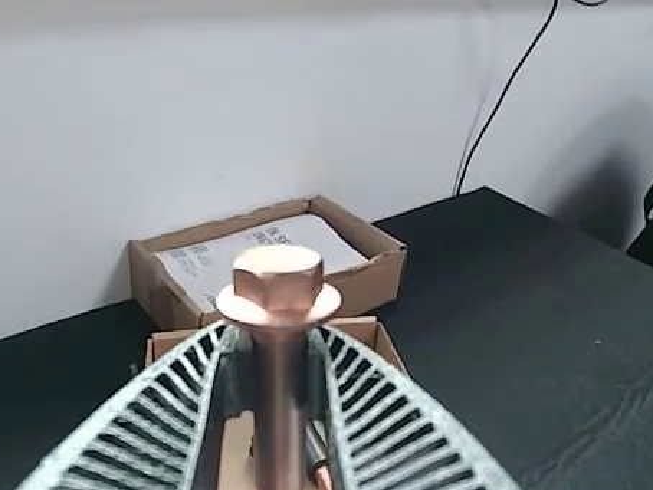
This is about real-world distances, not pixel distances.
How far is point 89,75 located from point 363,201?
12.43 inches

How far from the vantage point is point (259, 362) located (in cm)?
12.0

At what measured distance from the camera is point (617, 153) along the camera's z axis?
3.338 ft

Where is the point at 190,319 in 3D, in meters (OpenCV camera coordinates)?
(-0.089, 0.049, 0.427)

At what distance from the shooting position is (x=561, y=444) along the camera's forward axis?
0.44 metres

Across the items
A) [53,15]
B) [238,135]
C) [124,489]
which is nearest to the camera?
[124,489]

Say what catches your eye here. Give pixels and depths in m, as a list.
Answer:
- bolt (276, 283): 0.117 m

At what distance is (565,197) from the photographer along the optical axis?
0.96m

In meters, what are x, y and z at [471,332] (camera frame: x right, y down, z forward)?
(0.120, 0.073, 0.542)

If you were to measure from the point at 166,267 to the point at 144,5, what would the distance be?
0.18 meters

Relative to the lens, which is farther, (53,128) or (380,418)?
(53,128)

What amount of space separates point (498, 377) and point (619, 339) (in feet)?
0.48

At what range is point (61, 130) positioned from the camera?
0.41m

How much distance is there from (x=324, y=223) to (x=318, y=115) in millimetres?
94

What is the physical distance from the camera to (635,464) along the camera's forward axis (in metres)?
0.43

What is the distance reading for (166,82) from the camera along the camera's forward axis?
1.456 feet

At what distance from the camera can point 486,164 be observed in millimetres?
774

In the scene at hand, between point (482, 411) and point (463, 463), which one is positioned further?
point (482, 411)
